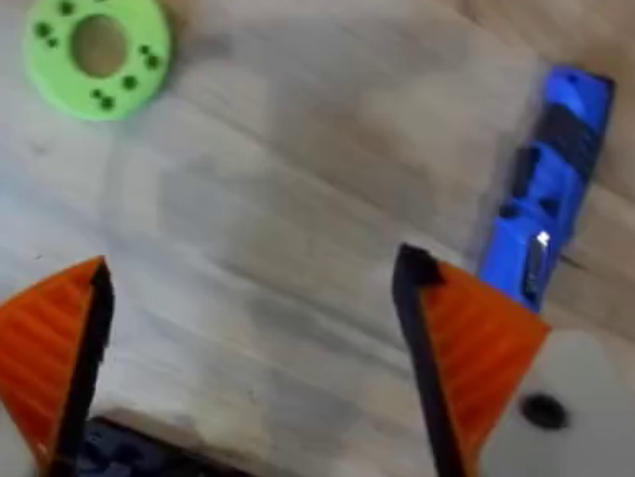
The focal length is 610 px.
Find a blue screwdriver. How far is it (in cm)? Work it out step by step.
Location: (544, 183)
Edges: (515, 174), (582, 198)
Size in pixels = √((582 - 515)² + (198 - 174)²) = 71 px
True size ≈ 4.8 cm
Distance = focal length × true size / size in pixels = 610 × 4.8 / 71 = 41.2 cm
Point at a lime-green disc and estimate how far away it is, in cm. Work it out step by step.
Location: (98, 45)
Edges: (25, 48), (169, 48)
Size in pixels = 169 - 25 = 144 px
True size ≈ 9.0 cm
Distance = focal length × true size / size in pixels = 610 × 9.0 / 144 = 38.1 cm
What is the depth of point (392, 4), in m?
0.41
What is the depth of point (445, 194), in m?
0.45
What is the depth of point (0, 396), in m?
0.15
